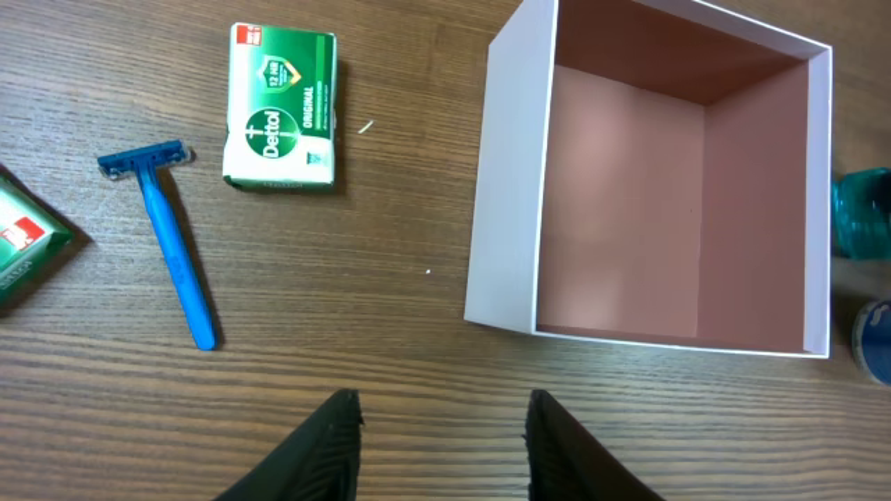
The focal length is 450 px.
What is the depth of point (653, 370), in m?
0.328
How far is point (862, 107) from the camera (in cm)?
41.9
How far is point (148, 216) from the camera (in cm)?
24.4
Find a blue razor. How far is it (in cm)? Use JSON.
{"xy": [141, 160], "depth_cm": 23.5}
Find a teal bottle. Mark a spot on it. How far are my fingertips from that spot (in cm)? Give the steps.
Where the fingertips would meet: pixel (441, 411), depth: about 9.5 cm
Teal bottle: pixel (861, 189), depth: about 37.6 cm
Forward = object depth - fingertip depth = 37.6 - 9.5 = 28.1 cm
Right of the fingertips: about 35.0 cm
Down from the fingertips: about -8.6 cm
Total distance = sqrt(forward^2 + right^2 + down^2) = sqrt(28.1^2 + 35.0^2 + (-8.6)^2) = 45.7 cm
